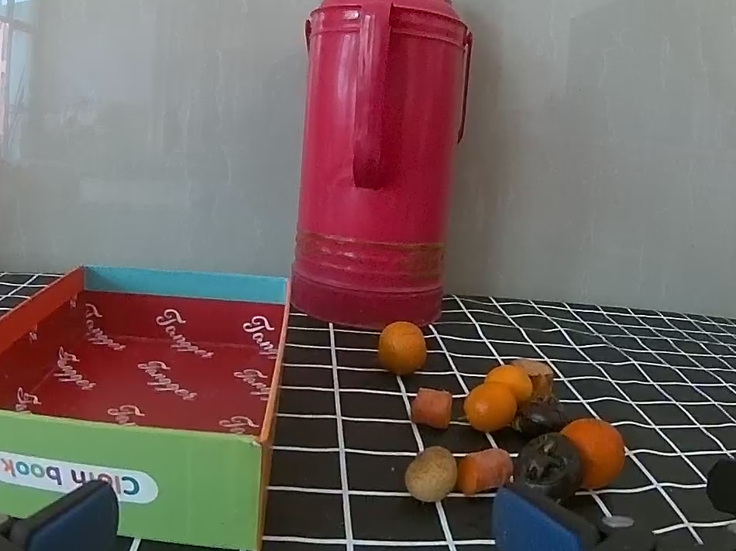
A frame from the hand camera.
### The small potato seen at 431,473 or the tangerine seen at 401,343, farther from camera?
tangerine

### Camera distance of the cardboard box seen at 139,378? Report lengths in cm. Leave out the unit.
37.3

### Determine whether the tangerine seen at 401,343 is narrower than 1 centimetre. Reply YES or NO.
NO

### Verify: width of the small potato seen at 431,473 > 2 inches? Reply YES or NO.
NO

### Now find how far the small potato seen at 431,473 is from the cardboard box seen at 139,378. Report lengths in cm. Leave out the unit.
20.6

